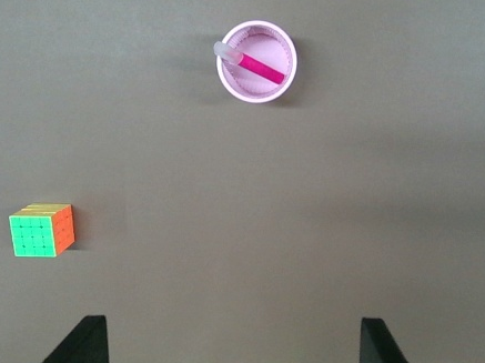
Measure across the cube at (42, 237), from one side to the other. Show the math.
Real size ≈ 7.4 cm
Edge pixels: (42, 204), (42, 256)
Apparent size = 256 - 204 = 52 px
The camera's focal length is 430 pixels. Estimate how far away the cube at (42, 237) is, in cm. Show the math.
Distance = focal length × real size / apparent size = 430 × 7.4 / 52 = 61.2 cm
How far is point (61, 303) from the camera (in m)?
0.67
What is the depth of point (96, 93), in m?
0.59
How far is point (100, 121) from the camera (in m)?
0.60
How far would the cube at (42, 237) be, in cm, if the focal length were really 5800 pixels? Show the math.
Distance = focal length × real size / apparent size = 5800 × 7.4 / 52 = 825.4 cm
